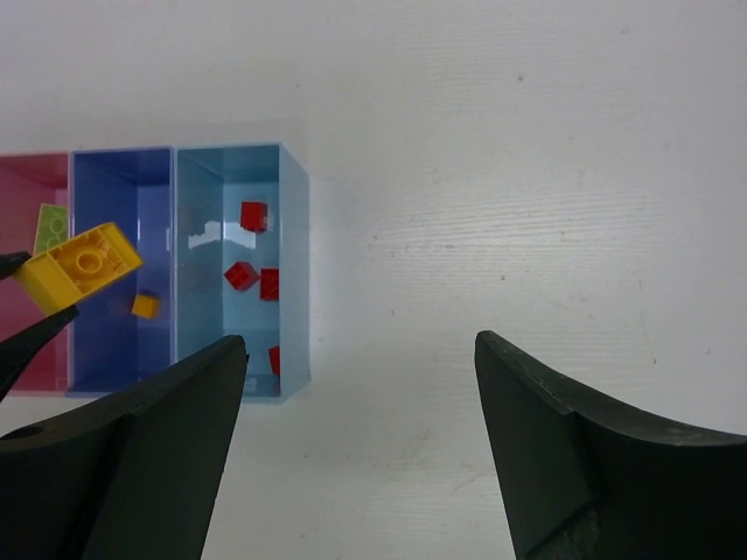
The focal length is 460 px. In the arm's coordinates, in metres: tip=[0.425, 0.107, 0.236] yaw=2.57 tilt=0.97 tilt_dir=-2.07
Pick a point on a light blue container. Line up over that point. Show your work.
Light blue container: at (293, 232)
Spot straight below the gripper: (399, 333)
Error right in the image ≈ -0.069 m
Error up in the image ≈ 0.071 m
Image right, in the arm's axes = (cos(yaw), sin(yaw)) = (cos(2.57), sin(2.57)) = (-0.841, 0.541)
Image up, in the arm's axes = (-sin(yaw), cos(yaw)) = (-0.541, -0.841)
Move = error right × image right + error up × image up = -0.069 × (-0.841, 0.541) + 0.071 × (-0.541, -0.841) = (0.020, -0.097) m
Target = tip + move = (0.425, 0.107) + (0.020, -0.097) = (0.445, 0.010) m
Length of the move = √(0.020² + (-0.097)²) = 0.099 m
Lined up before the move (within 0.02 m)? 0.099 ≥ 0.02, so no
